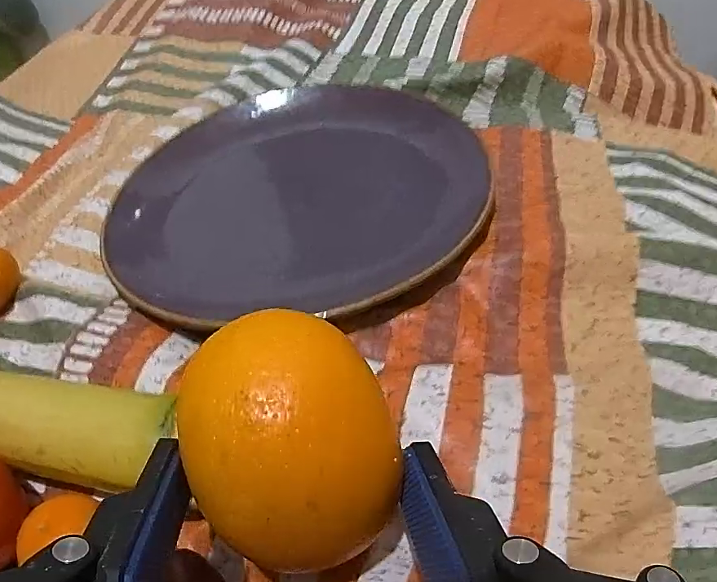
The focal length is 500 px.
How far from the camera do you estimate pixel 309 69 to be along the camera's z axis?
375 millimetres

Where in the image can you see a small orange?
[58, 525]

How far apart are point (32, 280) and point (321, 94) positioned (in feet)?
0.664

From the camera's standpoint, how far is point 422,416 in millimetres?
146

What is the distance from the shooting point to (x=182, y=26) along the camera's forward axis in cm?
41.0

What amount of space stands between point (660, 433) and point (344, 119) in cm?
22.8

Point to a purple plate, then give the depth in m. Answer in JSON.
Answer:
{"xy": [298, 207], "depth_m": 0.242}

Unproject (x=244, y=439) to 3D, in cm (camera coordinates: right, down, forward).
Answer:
(-2.2, 2.9, 9.4)

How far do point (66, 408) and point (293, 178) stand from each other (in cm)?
16.3

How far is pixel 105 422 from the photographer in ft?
0.433

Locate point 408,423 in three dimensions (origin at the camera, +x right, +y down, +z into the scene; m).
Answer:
(0.015, 0.039, 0.145)

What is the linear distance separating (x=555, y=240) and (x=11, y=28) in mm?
1657

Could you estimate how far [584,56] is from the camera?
13.69 inches

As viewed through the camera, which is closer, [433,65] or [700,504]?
[700,504]

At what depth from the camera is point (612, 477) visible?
0.134m

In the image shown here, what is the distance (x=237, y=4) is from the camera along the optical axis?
415mm

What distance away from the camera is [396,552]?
121 mm

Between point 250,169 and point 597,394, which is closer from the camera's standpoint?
point 597,394

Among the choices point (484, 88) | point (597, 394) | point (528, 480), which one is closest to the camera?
point (528, 480)
